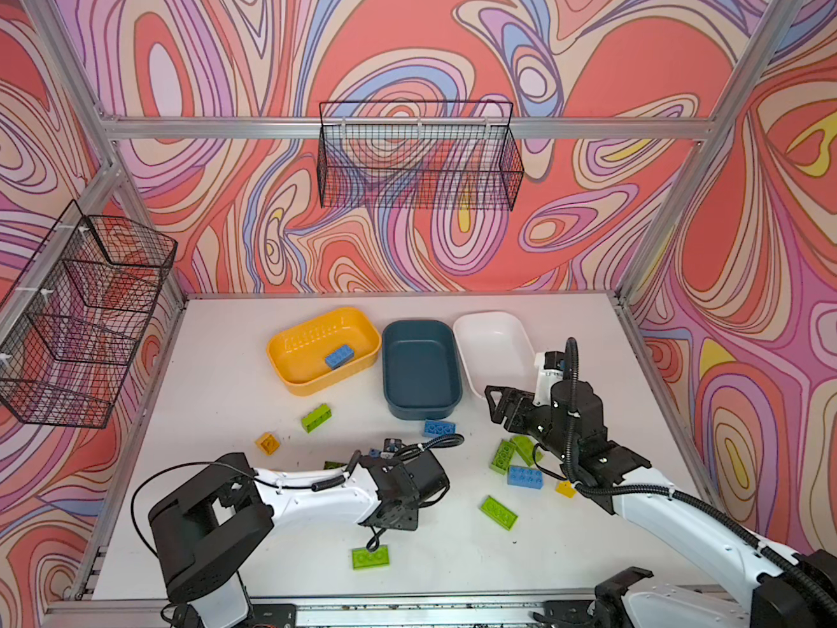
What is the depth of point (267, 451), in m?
0.941
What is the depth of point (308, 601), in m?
0.773
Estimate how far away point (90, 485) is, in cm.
88.7
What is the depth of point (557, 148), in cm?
99.4
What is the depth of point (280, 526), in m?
0.503
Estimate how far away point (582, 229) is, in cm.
115.3
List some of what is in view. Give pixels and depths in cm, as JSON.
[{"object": "green lego", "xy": [504, 516], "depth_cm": 86.3}]
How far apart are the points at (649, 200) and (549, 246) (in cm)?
23.7
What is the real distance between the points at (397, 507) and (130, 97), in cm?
90.0
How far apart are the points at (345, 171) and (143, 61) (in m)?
0.421
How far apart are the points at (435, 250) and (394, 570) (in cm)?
74.7
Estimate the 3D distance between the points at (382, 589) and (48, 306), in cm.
71.5
